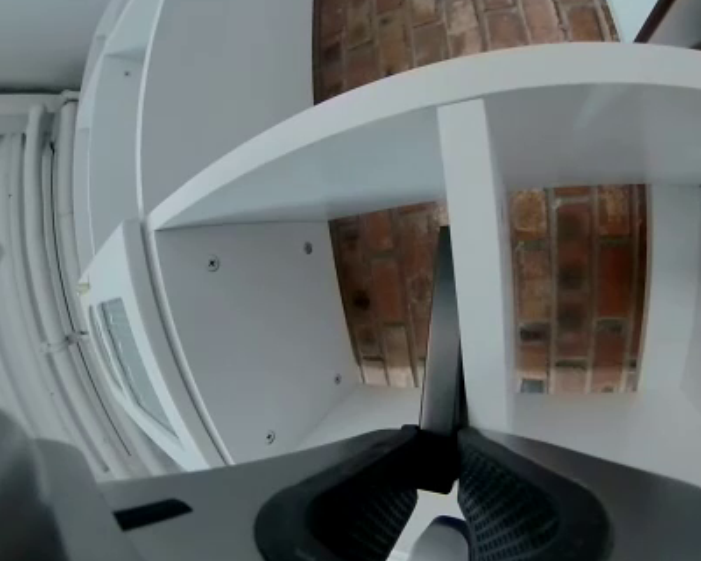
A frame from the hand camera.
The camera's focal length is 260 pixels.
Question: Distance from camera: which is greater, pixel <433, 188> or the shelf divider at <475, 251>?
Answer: pixel <433, 188>

